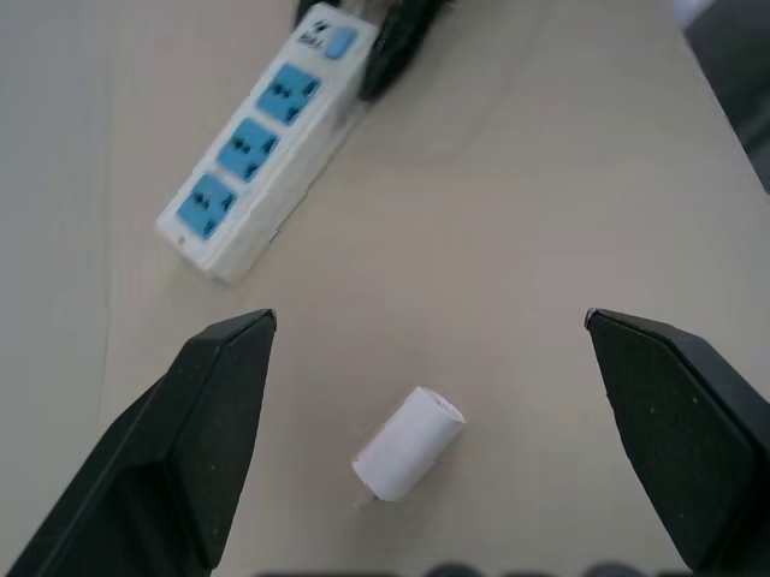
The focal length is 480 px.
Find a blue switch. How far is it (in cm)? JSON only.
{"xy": [343, 36], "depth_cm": 27.7}
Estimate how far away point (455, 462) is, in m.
0.223
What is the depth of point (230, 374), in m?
0.076
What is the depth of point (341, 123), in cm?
29.5
